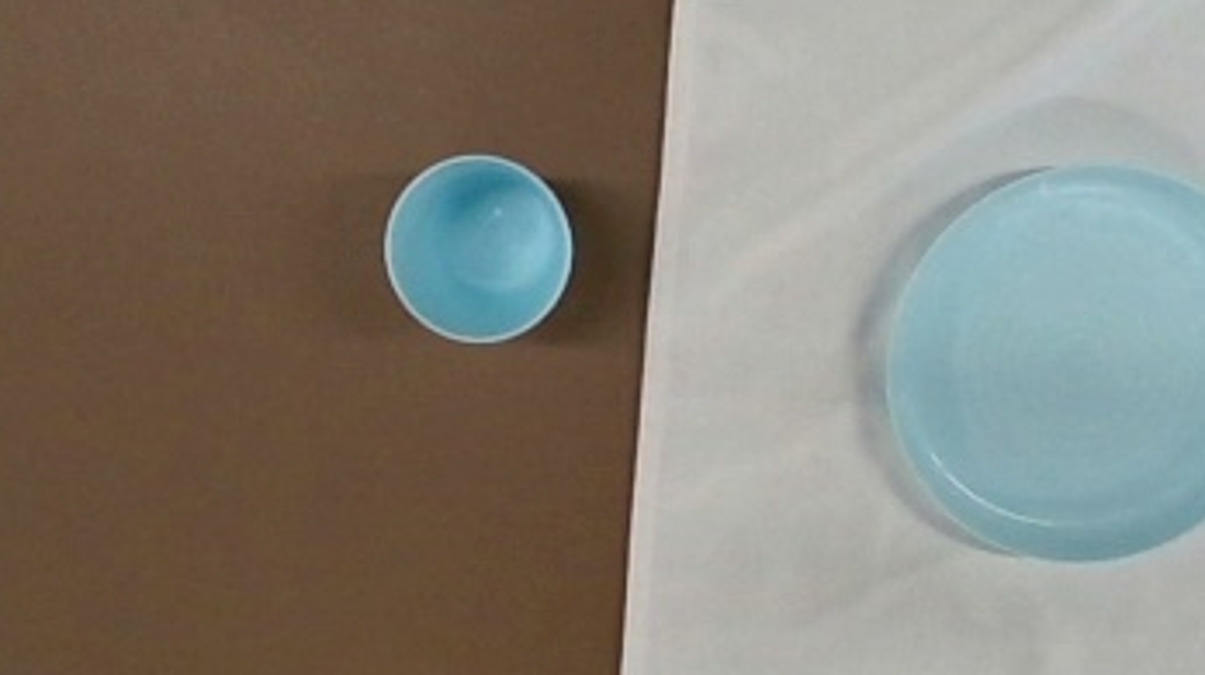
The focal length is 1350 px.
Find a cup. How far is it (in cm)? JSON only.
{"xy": [479, 244], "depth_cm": 63.1}
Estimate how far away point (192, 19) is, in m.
0.624
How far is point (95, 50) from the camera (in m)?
0.628
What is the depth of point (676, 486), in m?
0.649
